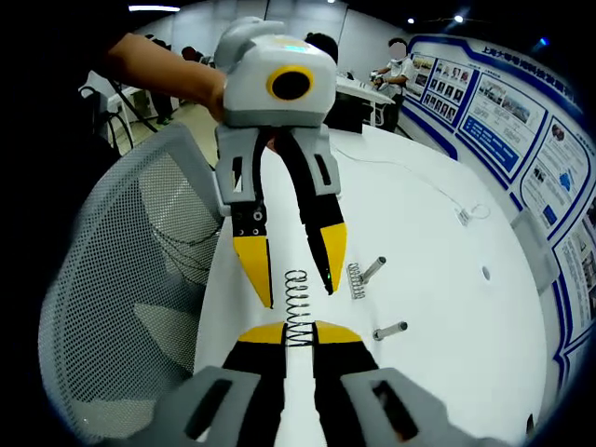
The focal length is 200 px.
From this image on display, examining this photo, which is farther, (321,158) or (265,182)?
(265,182)

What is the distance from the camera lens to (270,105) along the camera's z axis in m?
0.11

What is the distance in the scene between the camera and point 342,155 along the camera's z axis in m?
0.49

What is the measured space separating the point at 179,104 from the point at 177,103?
16.92 inches

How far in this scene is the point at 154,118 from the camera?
7.387ft

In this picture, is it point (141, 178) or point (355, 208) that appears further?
point (355, 208)

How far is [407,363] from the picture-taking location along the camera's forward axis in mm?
194

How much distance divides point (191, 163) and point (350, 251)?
0.28m

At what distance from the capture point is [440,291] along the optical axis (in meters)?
0.27

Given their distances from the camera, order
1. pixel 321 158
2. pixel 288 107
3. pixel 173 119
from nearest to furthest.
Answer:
pixel 288 107 → pixel 321 158 → pixel 173 119

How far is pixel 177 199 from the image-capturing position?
0.24m

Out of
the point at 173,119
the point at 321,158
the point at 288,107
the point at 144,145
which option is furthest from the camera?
the point at 173,119

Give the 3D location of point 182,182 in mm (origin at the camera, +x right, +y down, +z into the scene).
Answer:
(-174, -71, 245)

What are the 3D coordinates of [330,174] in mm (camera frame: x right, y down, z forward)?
(21, -41, 137)

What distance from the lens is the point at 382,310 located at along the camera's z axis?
0.24 m

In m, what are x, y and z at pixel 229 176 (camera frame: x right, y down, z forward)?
(-0.047, -0.036, 0.120)

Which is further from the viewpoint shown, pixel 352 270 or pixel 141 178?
pixel 352 270

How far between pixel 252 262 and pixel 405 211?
0.38 m

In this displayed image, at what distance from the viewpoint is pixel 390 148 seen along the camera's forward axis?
605mm

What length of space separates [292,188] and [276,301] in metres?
0.22

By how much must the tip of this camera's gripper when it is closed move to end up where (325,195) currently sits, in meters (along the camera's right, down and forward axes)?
(0.013, -0.087, 0.011)

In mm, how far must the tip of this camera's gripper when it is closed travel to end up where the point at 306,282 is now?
129

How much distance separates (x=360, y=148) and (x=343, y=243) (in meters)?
0.51

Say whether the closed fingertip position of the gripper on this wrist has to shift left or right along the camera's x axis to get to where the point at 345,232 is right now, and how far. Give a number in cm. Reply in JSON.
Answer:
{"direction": "right", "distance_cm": 2.6}

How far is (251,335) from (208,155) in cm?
204.7

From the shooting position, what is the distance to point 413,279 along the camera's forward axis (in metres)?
0.28

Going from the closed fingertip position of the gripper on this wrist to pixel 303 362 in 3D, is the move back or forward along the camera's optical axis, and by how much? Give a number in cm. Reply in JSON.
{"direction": "forward", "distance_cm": 6.3}
